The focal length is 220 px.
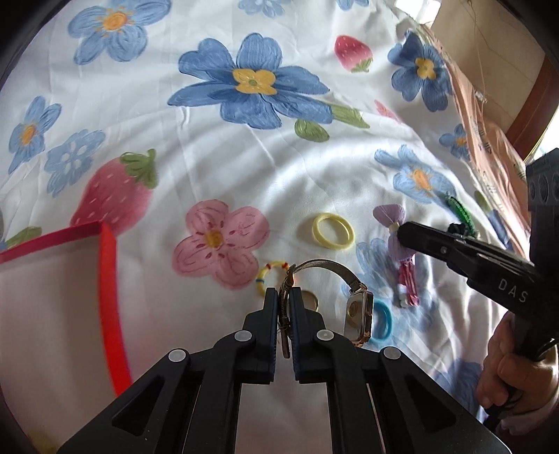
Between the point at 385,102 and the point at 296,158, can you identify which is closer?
the point at 296,158

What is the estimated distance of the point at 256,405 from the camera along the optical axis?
106 millimetres

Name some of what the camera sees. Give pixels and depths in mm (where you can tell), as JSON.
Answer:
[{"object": "pink clip", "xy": [407, 283], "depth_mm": 178}, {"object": "yellow hair ring", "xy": [332, 231]}, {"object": "small multicoloured ring", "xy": [269, 276]}, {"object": "red-walled tray", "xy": [108, 279], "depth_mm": 101}, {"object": "blue hair tie", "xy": [383, 321]}, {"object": "gold watch", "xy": [330, 266], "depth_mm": 137}]

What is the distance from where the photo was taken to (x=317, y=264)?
13.8cm

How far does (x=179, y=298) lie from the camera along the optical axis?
139 millimetres

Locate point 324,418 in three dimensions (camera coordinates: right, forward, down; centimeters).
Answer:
(2.8, 10.6, 12.1)

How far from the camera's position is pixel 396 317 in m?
0.16

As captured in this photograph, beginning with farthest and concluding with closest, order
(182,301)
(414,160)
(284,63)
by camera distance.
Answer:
1. (284,63)
2. (414,160)
3. (182,301)

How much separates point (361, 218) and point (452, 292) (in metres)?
0.14

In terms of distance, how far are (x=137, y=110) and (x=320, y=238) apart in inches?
12.13

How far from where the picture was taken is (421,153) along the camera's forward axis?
0.34m

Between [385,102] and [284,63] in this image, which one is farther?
[385,102]

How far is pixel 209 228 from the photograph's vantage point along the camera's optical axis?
0.567ft

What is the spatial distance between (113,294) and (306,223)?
0.532 feet

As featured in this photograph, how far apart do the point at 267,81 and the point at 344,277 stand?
35.7cm

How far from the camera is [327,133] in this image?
0.895ft

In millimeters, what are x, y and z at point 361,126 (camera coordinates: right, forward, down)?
(138, 323, -197)

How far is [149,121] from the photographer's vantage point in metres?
0.21
